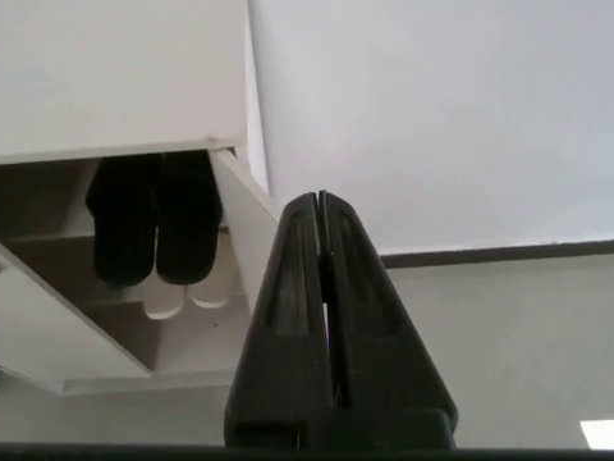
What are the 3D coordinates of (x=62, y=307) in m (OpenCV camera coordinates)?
(-0.363, 0.115, 0.598)

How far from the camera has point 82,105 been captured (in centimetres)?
39.5

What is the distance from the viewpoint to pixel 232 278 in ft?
2.36

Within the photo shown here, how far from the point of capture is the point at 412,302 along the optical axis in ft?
3.52

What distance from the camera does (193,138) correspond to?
1.192 feet

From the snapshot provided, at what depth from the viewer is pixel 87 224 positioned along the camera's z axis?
595mm

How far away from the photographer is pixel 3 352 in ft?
2.47

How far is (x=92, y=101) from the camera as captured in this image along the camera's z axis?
39.8cm

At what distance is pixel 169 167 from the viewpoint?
1.865ft
